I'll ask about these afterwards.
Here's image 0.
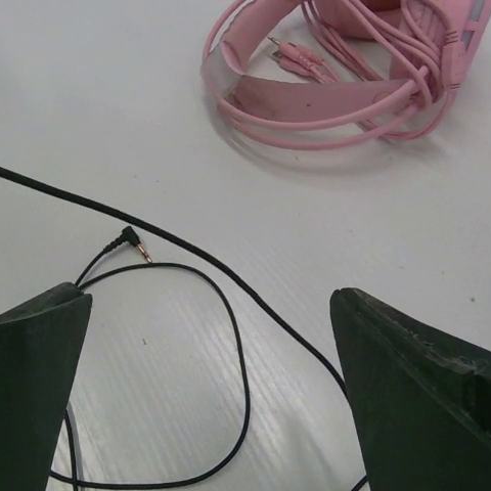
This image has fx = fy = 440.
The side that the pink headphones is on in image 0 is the right.
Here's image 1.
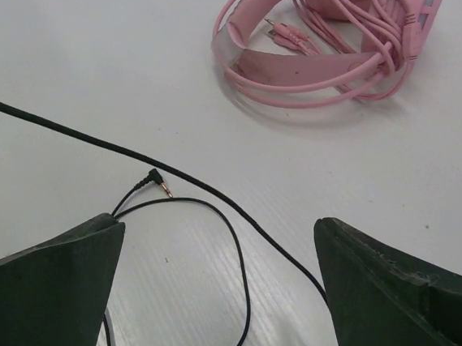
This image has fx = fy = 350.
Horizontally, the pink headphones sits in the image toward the right.
